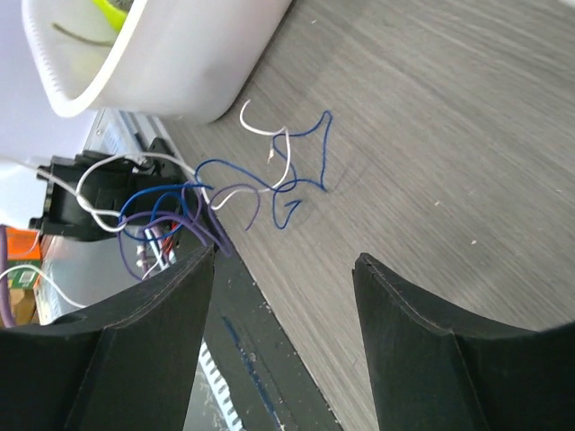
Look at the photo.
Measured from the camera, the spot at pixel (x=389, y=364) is 3.9 inches away.
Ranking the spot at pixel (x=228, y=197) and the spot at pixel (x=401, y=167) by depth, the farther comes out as the spot at pixel (x=228, y=197).
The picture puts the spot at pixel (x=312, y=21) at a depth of 12.7 inches.
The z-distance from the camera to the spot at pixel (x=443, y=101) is 9.5 inches.
